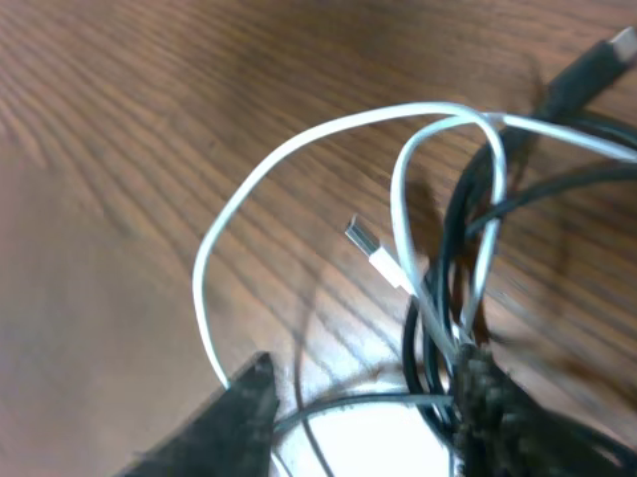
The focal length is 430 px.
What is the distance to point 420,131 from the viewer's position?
0.526ft

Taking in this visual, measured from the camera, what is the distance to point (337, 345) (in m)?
0.175

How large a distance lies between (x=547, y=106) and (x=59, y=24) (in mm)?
307

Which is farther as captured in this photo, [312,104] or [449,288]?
[312,104]

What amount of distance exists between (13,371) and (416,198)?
29.7 cm

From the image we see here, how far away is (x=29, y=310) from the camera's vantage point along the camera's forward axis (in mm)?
295

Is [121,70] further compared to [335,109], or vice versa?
[121,70]

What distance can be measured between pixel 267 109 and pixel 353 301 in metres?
0.097

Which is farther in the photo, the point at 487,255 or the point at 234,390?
the point at 487,255

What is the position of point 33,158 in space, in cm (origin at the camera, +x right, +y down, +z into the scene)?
(-18.9, -5.4, 30.2)

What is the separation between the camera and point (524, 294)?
0.457 ft

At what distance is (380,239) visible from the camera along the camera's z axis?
168 millimetres

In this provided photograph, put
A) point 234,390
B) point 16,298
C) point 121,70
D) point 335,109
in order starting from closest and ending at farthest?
point 234,390 → point 335,109 → point 121,70 → point 16,298

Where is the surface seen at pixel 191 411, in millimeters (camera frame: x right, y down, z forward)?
(-61, 85, 216)

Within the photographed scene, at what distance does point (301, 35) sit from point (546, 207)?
0.128 m

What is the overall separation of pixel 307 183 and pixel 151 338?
0.121m

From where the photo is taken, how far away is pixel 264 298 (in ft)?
0.642

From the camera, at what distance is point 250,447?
0.077 meters

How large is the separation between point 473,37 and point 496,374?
0.126 meters

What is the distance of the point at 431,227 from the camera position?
0.157 m

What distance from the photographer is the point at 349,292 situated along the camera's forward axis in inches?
6.82

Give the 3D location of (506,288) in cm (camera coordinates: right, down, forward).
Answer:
(6.4, 1.7, 14.2)

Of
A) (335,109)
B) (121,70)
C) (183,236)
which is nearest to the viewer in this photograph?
(335,109)
